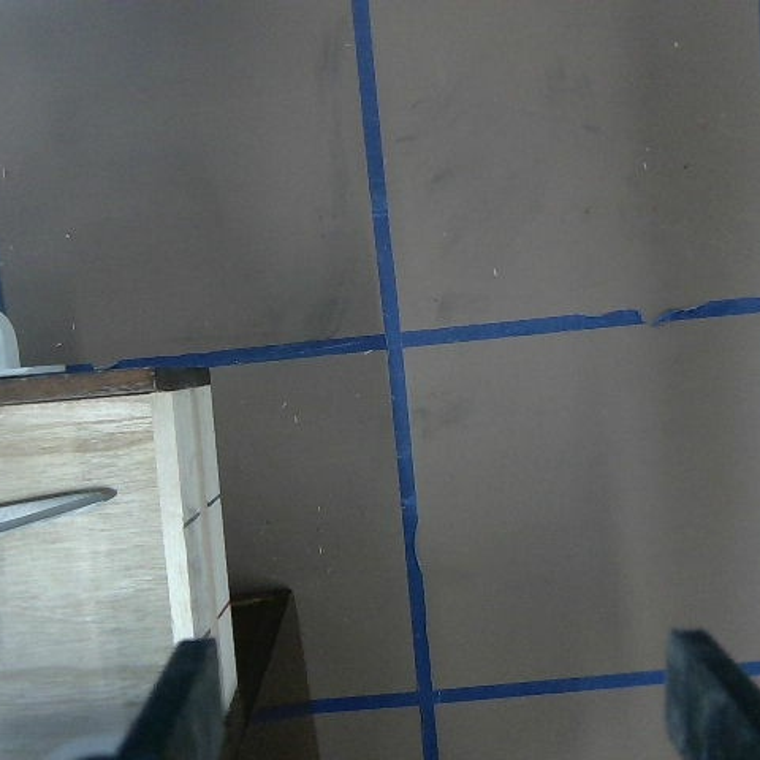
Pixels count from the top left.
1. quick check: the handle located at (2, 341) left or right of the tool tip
Left, judging by the image.
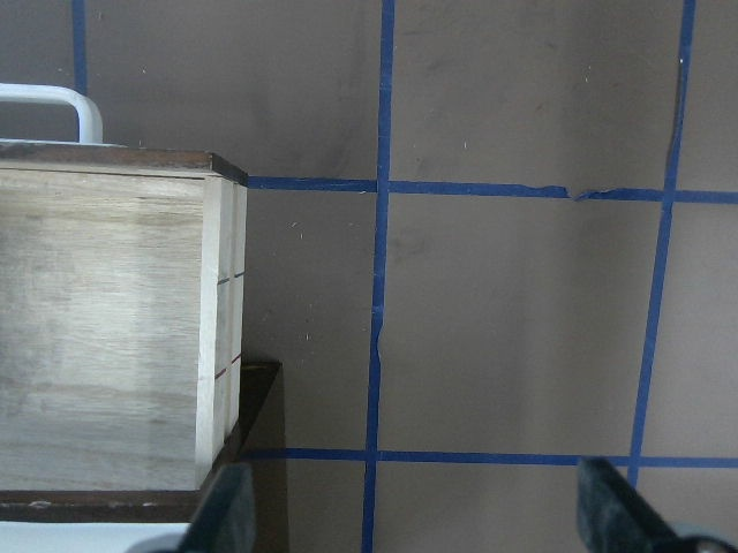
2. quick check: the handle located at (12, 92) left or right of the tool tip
Left, judging by the image.
